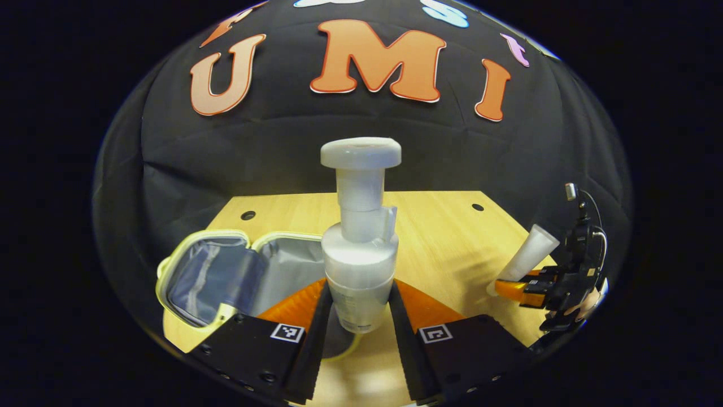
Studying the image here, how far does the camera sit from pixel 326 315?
0.10 metres

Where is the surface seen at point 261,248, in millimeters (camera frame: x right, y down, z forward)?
(-230, 109, 363)

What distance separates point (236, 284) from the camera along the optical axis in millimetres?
252

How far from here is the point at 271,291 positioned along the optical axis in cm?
31.2

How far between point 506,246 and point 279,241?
624 millimetres

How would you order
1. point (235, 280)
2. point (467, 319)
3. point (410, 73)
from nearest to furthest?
point (467, 319) < point (235, 280) < point (410, 73)

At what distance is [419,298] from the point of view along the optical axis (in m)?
0.11

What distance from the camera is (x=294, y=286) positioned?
1.100ft

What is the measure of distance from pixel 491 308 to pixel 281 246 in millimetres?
513

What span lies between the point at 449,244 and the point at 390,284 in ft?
1.21

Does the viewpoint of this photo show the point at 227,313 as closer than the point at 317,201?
Yes

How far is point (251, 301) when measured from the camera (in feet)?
0.86

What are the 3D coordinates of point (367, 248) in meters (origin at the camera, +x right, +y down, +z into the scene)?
(0.004, 0.026, 0.097)

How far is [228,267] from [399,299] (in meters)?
0.39

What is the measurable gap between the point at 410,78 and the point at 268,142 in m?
0.48

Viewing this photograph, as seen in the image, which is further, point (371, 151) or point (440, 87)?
point (440, 87)

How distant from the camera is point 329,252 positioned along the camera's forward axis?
9.8 centimetres

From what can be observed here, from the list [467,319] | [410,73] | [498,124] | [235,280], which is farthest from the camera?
[498,124]

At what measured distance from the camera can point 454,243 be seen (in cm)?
42.0

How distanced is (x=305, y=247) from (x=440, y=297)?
0.33 meters

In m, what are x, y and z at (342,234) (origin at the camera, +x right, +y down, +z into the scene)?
(-0.011, 0.018, 0.105)

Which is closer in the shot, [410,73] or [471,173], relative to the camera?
[410,73]

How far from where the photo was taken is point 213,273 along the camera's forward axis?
0.29 m
